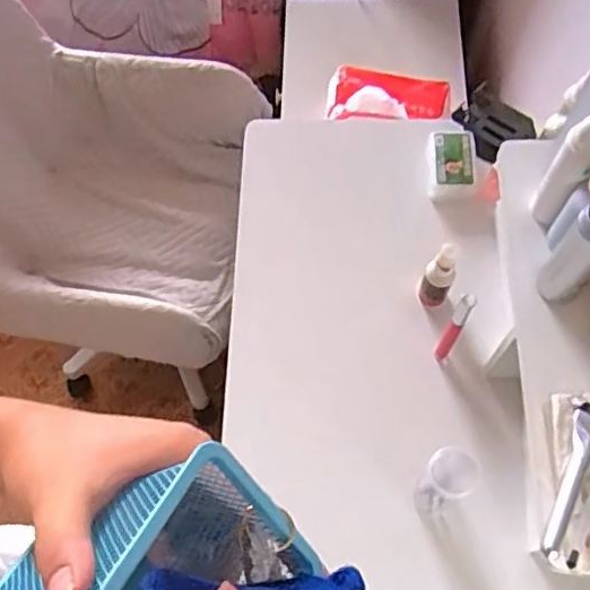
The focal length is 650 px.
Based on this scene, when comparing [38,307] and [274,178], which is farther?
[38,307]

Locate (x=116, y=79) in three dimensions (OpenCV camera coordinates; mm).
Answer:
(-311, -374, 1140)

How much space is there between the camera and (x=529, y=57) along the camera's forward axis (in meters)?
1.11

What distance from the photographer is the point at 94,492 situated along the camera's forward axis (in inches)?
9.29

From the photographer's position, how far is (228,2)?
1408 mm

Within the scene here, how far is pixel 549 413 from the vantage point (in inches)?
21.30

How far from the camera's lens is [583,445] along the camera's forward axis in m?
0.53

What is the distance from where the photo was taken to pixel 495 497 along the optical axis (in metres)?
0.62

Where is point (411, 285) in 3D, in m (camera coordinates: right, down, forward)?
(0.131, -0.010, 0.743)

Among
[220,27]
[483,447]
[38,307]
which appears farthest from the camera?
[220,27]

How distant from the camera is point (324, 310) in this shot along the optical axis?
739 millimetres

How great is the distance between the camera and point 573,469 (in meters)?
0.51

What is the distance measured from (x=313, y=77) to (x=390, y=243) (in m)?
0.71

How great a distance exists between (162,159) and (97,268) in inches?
9.72

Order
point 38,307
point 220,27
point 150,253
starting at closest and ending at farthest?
point 38,307
point 150,253
point 220,27

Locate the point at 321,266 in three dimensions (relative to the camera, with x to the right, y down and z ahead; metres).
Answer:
(0.030, -0.033, 0.762)

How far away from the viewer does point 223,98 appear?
1138mm

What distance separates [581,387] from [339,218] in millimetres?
337

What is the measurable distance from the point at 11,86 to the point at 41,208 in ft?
0.72

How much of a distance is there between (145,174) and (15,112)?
0.25 m

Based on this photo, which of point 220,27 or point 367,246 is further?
point 220,27

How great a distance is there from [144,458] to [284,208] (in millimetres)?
562

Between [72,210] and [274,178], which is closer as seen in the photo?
[274,178]
